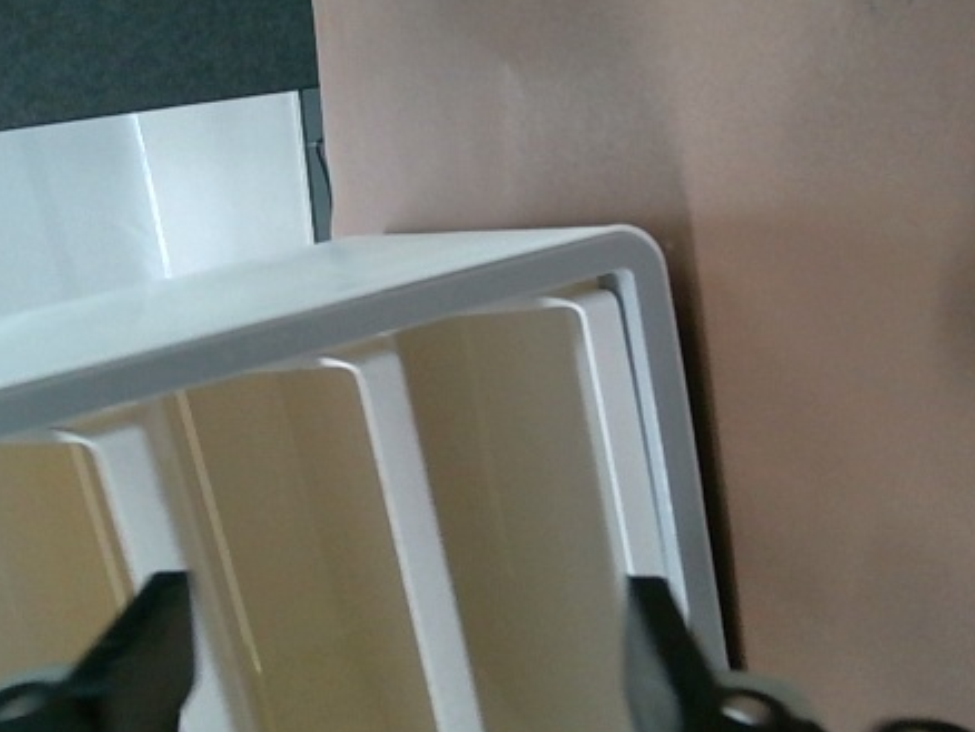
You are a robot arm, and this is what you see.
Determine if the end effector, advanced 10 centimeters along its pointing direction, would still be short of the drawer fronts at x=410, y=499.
No
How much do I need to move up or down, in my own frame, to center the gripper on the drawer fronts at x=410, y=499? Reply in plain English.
Moving 0.4 centimeters up aligns it.
